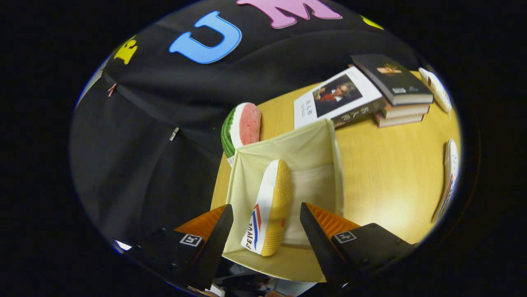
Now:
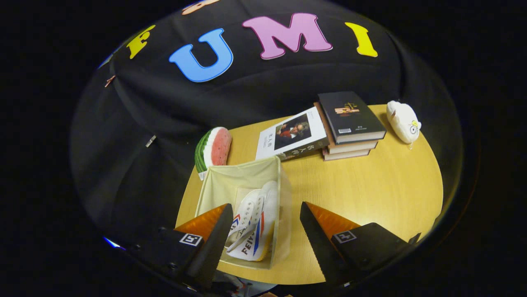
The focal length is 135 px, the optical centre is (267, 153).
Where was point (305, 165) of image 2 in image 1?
[357, 134]
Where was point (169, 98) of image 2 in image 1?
[182, 86]
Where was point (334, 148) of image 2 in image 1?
[391, 111]
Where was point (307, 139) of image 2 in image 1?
[358, 100]
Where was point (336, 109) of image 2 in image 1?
[378, 69]
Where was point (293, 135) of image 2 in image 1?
[338, 98]
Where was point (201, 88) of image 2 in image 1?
[215, 69]
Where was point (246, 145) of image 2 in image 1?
[280, 117]
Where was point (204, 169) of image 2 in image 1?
[233, 152]
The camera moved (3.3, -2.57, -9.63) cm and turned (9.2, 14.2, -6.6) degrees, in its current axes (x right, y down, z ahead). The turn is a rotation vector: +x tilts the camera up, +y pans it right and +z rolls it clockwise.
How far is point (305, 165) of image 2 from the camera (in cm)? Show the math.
Match in image 1: (357, 134)
Lens distortion: too large to triangulate
Depth by eye ≈ 45.2 cm
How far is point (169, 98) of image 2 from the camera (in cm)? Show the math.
Match in image 1: (182, 86)
Lens distortion: too large to triangulate
Depth by eye ≈ 59.0 cm
